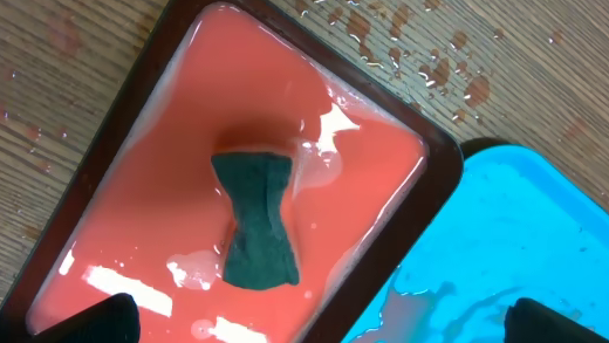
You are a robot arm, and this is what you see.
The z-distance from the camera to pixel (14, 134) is 0.23 m.
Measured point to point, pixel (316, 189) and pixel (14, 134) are 0.19 m apart.
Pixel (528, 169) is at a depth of 0.27 m.
